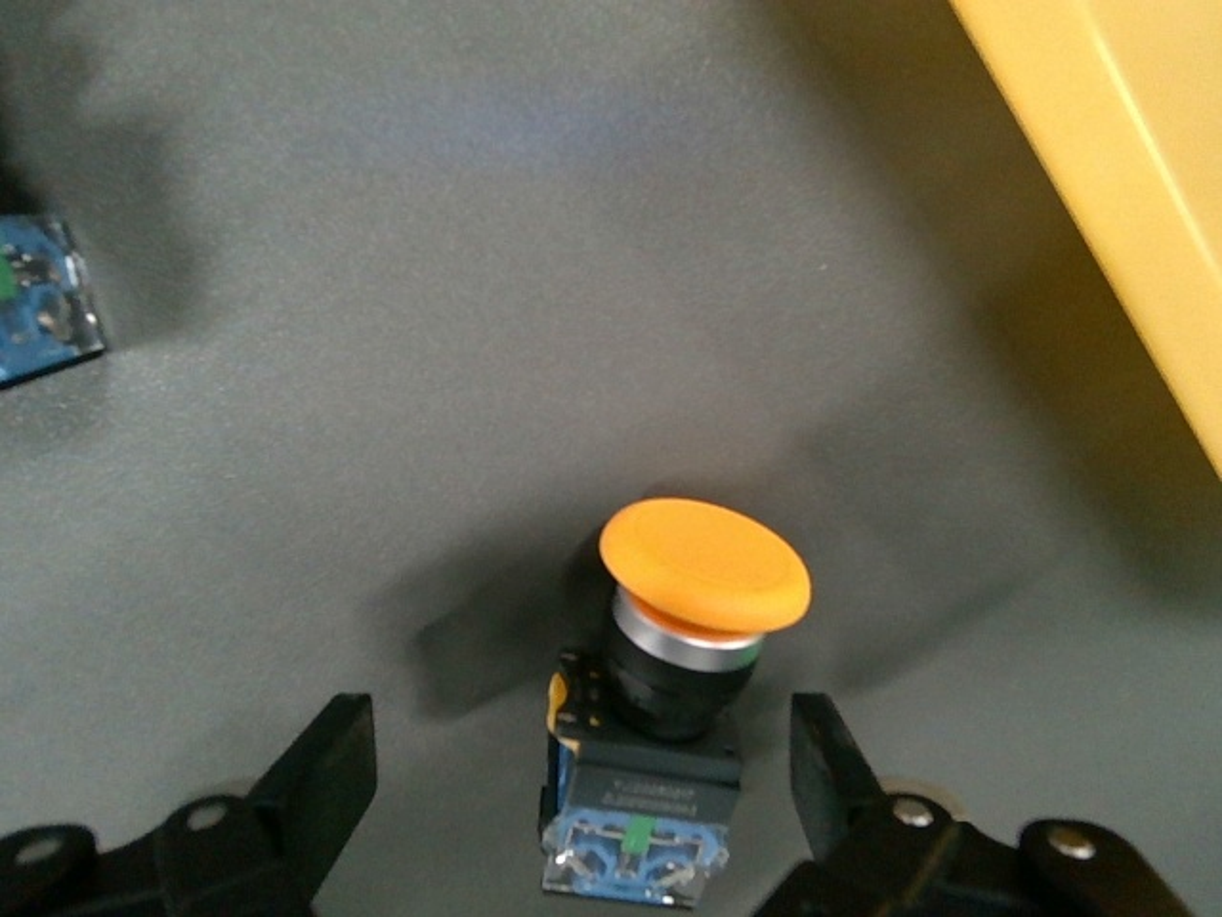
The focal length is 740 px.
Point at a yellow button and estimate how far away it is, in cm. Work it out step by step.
Pixel: (694, 558)
Opposite edges: (603, 531), (808, 599)
Size in pixels = sqrt((808 - 603)^2 + (599 - 531)^2) = 216 px
True size ≈ 3.9 cm
Distance = focal length * true size / size in pixels = 740 * 3.9 / 216 = 13.4 cm
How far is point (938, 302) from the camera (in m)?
0.14
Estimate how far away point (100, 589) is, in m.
0.15
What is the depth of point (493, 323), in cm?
13.8
